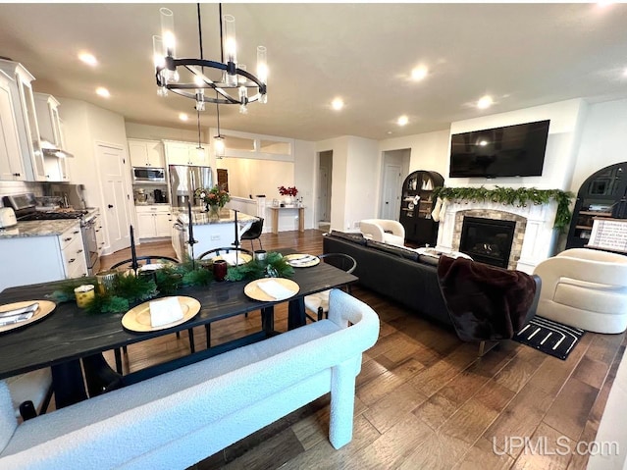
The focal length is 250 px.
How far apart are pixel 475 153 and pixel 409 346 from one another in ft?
13.5

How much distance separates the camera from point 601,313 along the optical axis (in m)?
2.40

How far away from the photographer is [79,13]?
6.66ft

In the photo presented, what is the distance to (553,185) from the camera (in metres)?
4.01

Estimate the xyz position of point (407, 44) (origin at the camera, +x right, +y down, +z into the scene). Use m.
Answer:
(0.91, -1.83, 2.39)

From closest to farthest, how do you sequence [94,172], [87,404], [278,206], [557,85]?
[87,404] → [557,85] → [94,172] → [278,206]

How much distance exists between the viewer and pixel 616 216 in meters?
3.51

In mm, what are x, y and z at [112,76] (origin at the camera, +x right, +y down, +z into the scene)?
(-2605, -2058, 3217)

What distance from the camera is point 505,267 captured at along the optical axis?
4529 mm

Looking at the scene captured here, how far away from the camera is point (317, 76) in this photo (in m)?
3.13

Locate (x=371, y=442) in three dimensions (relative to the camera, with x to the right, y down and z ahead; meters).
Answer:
(0.33, 1.19, 1.42)

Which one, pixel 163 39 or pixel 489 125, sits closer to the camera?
pixel 163 39

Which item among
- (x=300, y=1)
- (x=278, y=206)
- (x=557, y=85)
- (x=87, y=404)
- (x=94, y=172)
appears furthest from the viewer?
(x=278, y=206)

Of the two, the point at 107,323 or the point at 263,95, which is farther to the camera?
the point at 263,95

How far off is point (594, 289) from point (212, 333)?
3729 mm

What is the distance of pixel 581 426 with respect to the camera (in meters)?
1.52

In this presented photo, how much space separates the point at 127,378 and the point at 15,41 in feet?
11.4

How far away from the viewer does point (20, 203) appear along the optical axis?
3.06m

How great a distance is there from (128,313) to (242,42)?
258 cm

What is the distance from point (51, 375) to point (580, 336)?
4.08 meters

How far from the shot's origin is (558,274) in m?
2.54

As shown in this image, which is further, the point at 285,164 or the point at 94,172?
the point at 285,164

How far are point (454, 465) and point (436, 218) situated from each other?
481 centimetres
